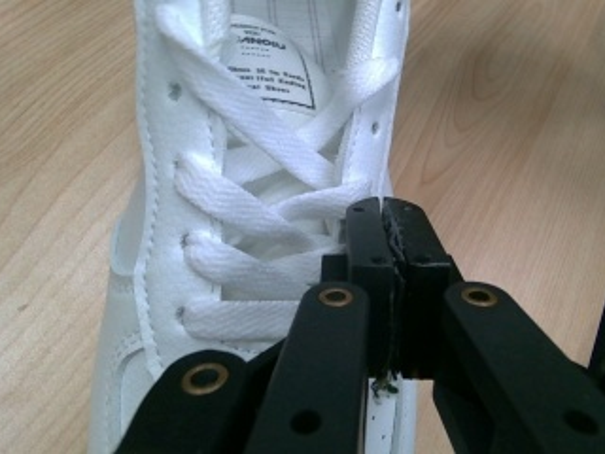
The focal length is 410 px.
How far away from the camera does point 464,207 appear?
211 millimetres

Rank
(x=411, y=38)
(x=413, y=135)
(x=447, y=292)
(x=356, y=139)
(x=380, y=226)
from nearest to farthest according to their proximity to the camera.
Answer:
(x=447, y=292)
(x=380, y=226)
(x=356, y=139)
(x=413, y=135)
(x=411, y=38)

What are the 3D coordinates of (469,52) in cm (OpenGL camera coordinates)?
(10.6, 11.1, -25.1)

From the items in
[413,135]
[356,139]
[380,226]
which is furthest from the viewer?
[413,135]

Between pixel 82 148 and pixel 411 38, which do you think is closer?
pixel 82 148

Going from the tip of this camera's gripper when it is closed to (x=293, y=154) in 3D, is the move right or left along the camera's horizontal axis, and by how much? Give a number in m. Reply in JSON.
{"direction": "left", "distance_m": 0.022}

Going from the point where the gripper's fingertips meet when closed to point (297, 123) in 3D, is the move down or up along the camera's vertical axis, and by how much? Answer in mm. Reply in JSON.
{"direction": "up", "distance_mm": 34}

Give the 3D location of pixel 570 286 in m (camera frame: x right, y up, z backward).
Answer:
(0.149, -0.033, -0.215)

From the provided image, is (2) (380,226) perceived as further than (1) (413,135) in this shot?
No

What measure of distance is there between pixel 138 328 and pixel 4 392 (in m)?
0.07

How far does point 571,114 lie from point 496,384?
27.9cm

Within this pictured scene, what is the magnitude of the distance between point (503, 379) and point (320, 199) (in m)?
0.07

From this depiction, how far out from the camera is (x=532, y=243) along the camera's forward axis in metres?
0.22

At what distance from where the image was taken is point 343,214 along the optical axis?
118 millimetres

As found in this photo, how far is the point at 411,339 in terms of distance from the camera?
8.2cm

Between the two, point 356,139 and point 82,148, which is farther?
point 82,148

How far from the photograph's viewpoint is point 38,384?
0.460 feet

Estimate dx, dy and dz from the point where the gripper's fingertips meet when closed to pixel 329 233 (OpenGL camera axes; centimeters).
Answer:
(-1.2, 0.0, -1.3)

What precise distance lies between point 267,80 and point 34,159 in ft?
0.32

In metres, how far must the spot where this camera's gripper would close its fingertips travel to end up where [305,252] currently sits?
0.02

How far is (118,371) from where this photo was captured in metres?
0.12

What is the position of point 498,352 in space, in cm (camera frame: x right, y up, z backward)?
(2.8, -1.8, -5.7)

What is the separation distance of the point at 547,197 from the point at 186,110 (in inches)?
8.57

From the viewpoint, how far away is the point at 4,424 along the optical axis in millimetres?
135

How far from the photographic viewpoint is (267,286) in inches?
4.40

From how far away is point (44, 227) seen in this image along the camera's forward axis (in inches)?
6.12

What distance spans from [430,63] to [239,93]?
178 millimetres
